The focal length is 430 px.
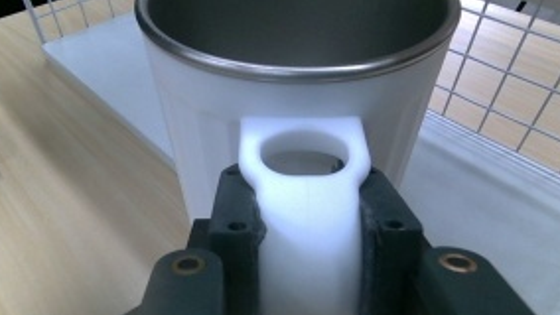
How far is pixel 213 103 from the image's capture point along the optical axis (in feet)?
0.34

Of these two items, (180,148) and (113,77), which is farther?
(113,77)

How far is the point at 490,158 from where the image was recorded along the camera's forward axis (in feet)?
0.86

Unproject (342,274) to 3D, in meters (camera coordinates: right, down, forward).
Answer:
(0.011, 0.022, 0.079)

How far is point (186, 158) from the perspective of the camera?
147mm

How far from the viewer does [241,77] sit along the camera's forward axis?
0.09 metres

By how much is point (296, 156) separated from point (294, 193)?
0.085 feet

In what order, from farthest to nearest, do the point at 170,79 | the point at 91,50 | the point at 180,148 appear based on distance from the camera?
the point at 91,50 → the point at 180,148 → the point at 170,79

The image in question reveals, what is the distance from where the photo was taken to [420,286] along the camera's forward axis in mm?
71

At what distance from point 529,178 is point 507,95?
9.9 centimetres

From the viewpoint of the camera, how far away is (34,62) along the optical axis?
36.0 cm

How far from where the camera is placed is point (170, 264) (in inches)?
2.72

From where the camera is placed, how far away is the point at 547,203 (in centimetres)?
23.7

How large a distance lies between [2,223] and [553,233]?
0.30m

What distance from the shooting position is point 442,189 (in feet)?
0.80

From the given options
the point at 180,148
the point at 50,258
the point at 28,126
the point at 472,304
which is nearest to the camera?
the point at 472,304

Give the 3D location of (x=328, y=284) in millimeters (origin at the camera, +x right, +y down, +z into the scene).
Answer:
(9, 23, 79)

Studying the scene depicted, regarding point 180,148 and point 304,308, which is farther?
point 180,148

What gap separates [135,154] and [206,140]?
6.73 inches

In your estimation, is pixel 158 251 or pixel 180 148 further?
pixel 158 251

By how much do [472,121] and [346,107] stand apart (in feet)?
0.76

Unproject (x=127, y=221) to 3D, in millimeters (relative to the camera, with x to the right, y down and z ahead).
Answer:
(-87, 36, 238)

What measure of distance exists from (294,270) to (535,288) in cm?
17.1
